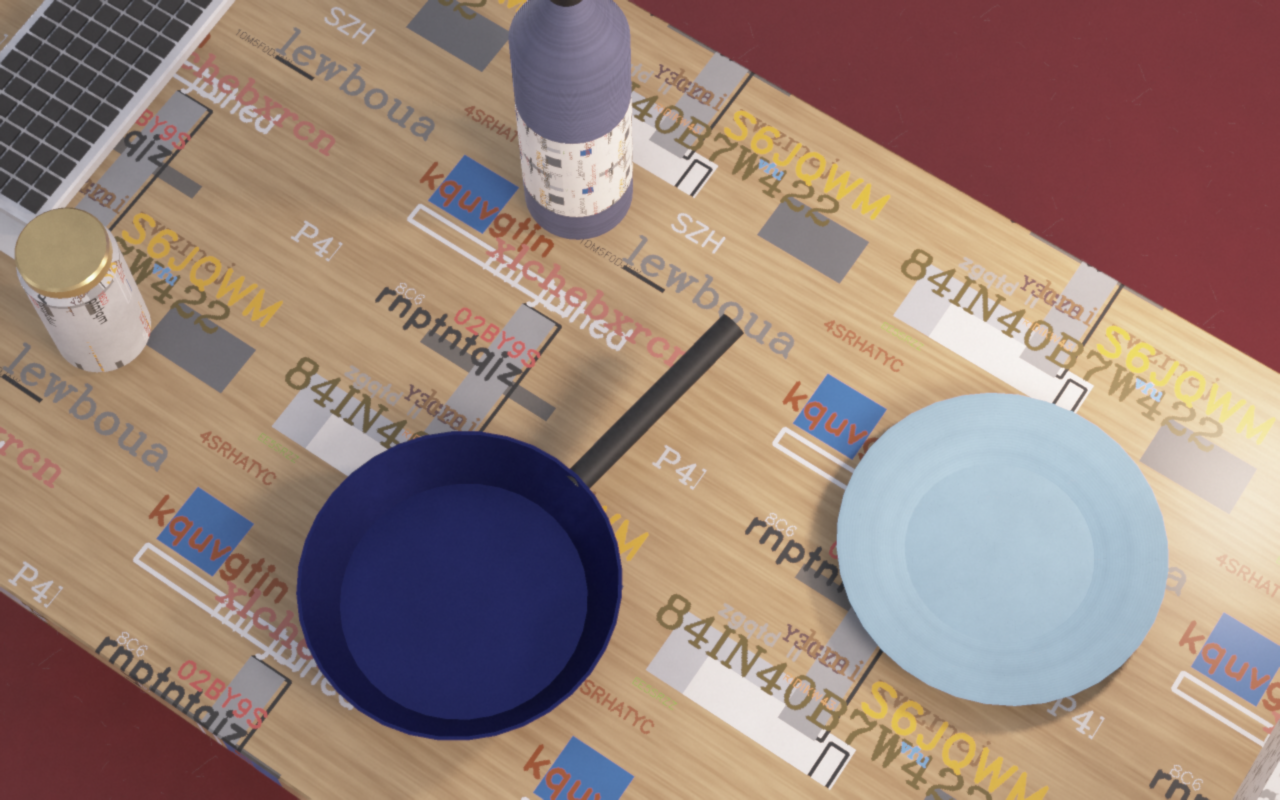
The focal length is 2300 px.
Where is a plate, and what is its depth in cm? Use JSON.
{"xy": [1002, 549], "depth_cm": 174.4}
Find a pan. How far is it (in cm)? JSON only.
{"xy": [474, 572], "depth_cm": 173.8}
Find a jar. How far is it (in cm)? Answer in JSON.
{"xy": [82, 289], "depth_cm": 168.4}
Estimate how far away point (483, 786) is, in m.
1.68
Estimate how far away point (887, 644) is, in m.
1.70
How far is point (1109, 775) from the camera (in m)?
1.68
